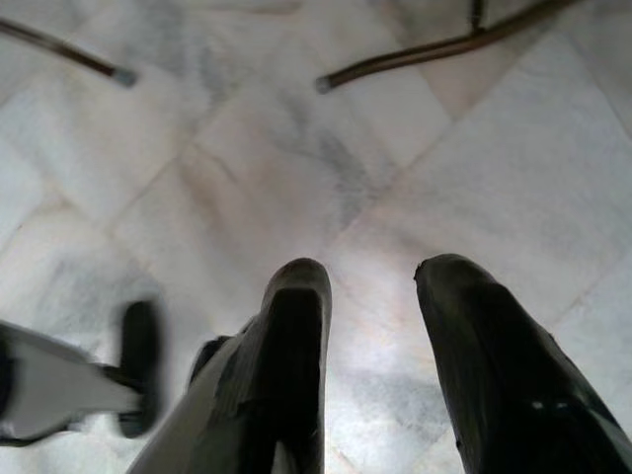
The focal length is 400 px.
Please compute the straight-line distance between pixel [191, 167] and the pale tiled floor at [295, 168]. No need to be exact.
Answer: About 7 inches
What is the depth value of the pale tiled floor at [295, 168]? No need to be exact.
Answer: About 26 inches
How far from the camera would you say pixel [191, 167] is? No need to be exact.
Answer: About 26 inches
